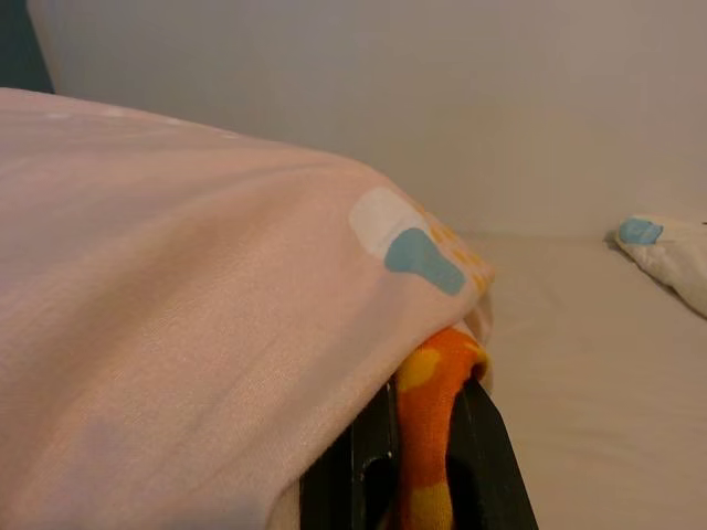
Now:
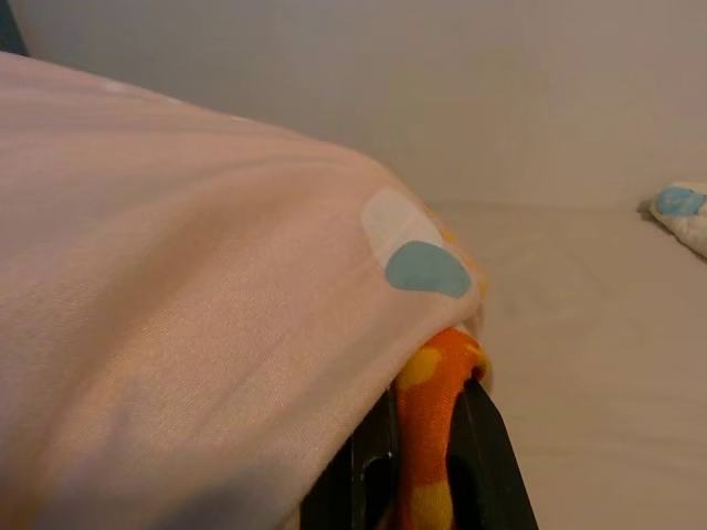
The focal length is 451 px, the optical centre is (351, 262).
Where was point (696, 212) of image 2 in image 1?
[654, 242]
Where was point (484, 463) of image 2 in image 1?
on the gripper
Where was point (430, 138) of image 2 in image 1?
[412, 171]
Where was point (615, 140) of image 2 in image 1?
[580, 176]
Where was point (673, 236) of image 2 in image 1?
[634, 264]
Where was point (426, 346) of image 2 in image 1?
moved
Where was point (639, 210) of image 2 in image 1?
[605, 240]
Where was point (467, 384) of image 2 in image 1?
on the gripper
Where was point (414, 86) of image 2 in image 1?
[398, 125]
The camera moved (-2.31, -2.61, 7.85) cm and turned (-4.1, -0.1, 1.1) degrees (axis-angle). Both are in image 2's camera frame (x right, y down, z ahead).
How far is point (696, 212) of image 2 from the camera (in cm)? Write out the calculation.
Same point in image 1: (654, 242)
Lens distortion: small
Without the rotation = (654, 242) rotated by (4.1, 0.1, -1.1) degrees = (656, 204)
Disparity in x = 656 - 696 = -40 px
Pixels from centre = 656 - 351 = 305 px
Depth = (focal length × move right - pixels from centre × move ahead) / disparity = (451 × (-2.31) - 305 × 7.85) / (-40) = (-1041.81 - 2394.25) / (-40) = -3436.06 / (-40) = 85.9 cm
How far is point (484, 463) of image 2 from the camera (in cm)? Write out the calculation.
Same point in image 1: it moves with the camera, so can't triangulate
Depth ≈ 6.5 cm
